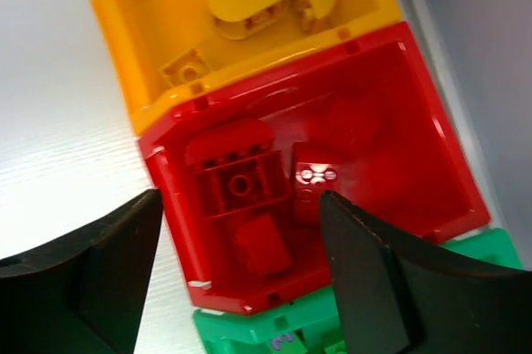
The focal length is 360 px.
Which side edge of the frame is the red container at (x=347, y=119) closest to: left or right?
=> Right
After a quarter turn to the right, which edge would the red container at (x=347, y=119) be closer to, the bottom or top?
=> Bottom
